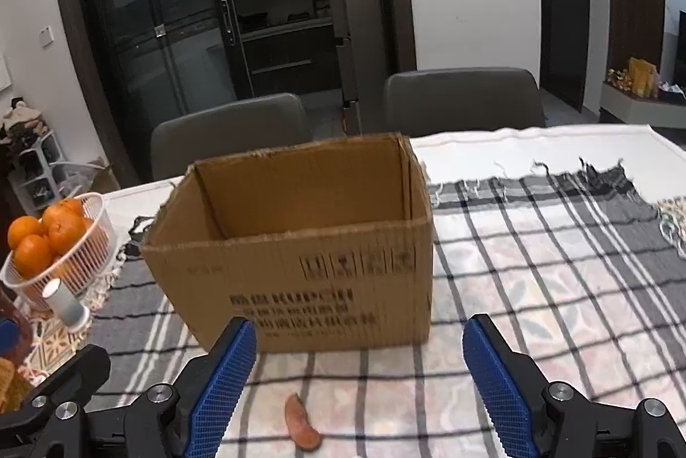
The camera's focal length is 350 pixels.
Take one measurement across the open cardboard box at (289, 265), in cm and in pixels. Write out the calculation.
Actual span ≈ 20.5 cm
Edges: (280, 148), (296, 352)
Apparent span = sqrt((296 - 280)^2 + (352 - 148)^2) = 205 px
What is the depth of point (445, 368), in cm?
29.9
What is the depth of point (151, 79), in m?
1.370
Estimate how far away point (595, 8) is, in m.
1.895
